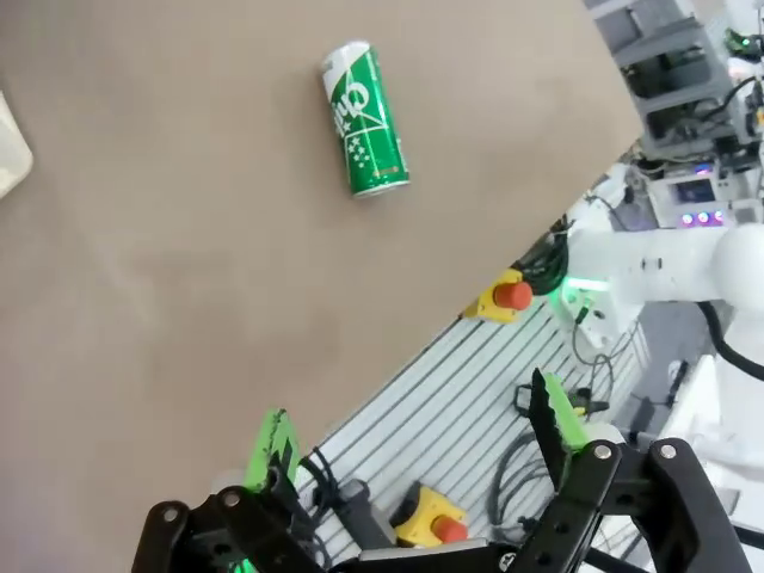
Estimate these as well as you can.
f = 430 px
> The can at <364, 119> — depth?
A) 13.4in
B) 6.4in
A
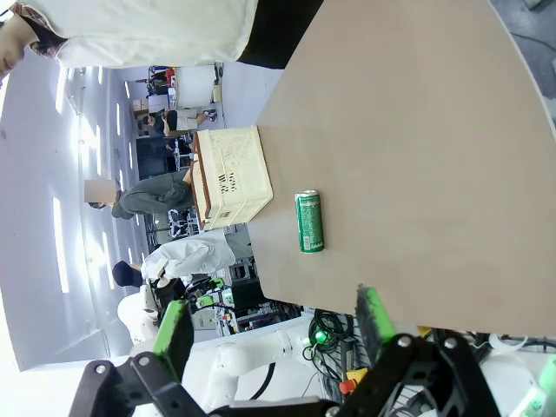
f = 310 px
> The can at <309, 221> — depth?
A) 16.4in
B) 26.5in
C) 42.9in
B
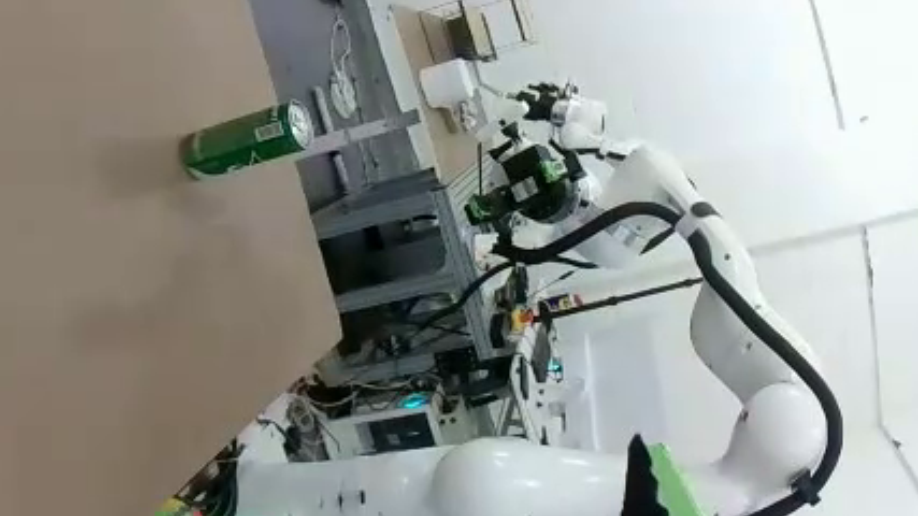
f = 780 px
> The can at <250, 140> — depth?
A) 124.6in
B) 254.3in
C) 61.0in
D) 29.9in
D
